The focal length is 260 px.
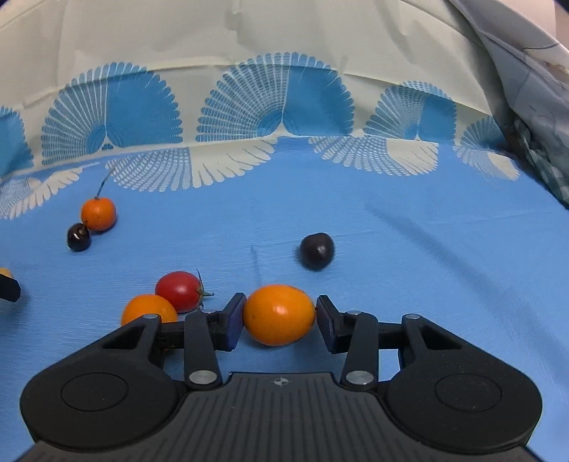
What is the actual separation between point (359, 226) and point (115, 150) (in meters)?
0.39

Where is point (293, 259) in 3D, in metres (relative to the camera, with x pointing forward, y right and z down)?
(0.211, 0.009, 0.017)

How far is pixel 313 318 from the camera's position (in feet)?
0.43

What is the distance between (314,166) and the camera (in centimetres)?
34.1

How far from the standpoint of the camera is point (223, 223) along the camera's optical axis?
9.64 inches

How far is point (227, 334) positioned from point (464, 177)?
1.431 feet

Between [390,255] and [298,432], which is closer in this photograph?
[298,432]

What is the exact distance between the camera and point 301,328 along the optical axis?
0.405 feet

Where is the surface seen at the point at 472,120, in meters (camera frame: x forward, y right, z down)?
(0.482, 0.466, -0.290)

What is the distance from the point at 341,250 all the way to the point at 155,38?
0.42 metres

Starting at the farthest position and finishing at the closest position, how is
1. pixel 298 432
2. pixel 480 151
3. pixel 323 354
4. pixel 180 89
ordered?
pixel 480 151, pixel 180 89, pixel 323 354, pixel 298 432

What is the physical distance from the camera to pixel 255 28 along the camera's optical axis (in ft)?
1.09

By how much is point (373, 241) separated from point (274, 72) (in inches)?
12.60

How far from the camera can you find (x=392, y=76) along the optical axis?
0.41 meters

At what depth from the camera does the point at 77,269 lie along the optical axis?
18.7 centimetres

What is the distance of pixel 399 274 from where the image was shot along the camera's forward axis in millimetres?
196

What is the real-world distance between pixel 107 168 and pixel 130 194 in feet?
0.34

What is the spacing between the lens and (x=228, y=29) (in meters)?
0.32

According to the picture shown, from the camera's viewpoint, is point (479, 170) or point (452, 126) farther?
point (452, 126)

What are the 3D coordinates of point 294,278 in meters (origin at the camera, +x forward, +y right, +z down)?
(0.195, 0.009, 0.029)

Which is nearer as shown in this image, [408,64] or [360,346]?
[360,346]

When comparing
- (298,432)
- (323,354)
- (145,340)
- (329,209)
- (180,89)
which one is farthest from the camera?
(180,89)

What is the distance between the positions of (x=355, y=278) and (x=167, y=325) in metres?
0.14
